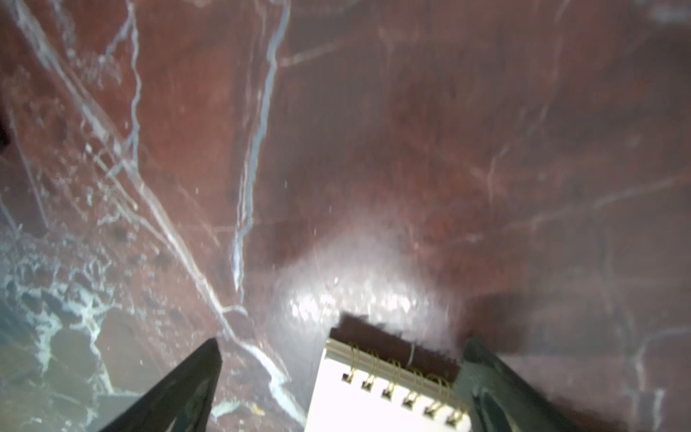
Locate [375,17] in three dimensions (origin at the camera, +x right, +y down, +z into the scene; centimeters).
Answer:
(1.0, -5.3, 7.0)

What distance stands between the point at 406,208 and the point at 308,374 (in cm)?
10.0

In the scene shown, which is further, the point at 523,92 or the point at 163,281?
the point at 163,281

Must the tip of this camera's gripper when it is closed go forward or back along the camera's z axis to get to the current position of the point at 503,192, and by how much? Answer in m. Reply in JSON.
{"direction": "back", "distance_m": 0.020}

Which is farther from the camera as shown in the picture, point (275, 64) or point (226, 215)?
point (226, 215)

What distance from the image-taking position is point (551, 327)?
3.33 inches

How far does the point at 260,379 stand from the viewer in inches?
5.57

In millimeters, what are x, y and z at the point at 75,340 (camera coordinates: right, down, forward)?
(-213, 96, 195)

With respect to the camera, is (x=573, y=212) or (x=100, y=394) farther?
(x=100, y=394)

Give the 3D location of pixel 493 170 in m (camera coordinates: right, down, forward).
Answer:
(0.047, -0.012, 0.074)

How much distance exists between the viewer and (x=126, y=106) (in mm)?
105

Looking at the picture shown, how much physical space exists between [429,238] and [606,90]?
2.27 inches

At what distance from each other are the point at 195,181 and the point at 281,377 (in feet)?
0.351

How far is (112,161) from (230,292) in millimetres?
83

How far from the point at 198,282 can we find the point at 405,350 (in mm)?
108

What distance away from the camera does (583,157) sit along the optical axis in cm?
6.7

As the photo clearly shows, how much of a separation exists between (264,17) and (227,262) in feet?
0.316

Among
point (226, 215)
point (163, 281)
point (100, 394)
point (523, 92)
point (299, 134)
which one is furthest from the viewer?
point (100, 394)

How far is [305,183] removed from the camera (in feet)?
0.306

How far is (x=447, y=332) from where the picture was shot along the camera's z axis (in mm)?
97

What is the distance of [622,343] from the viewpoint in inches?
3.13

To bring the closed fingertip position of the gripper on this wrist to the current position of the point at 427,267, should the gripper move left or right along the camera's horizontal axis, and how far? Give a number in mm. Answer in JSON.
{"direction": "right", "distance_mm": 32}

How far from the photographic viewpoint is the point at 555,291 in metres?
0.080

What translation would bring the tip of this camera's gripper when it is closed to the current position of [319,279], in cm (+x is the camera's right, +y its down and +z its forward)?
(-1.0, -2.3, 1.1)

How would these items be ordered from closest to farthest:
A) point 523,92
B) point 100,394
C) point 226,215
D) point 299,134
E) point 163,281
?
point 523,92 → point 299,134 → point 226,215 → point 163,281 → point 100,394

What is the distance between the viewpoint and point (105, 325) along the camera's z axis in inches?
6.82

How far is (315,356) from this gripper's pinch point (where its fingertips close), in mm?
34
